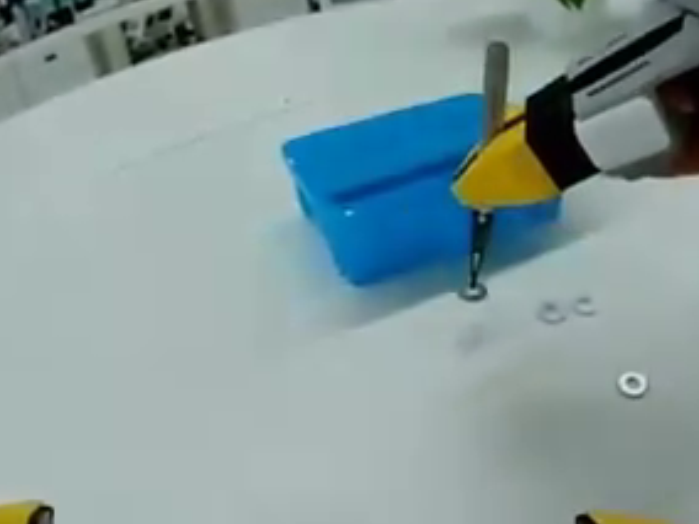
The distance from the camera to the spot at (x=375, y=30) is 82.0 centimetres.
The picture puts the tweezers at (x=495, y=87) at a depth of 19.3 centimetres.
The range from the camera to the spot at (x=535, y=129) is 17.5 centimetres.
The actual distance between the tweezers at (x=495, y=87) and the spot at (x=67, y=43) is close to 263.9 centimetres.
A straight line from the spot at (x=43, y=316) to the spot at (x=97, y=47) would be 278.6 centimetres long.
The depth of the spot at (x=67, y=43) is 214.7 centimetres.
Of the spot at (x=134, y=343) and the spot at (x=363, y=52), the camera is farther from the spot at (x=363, y=52).
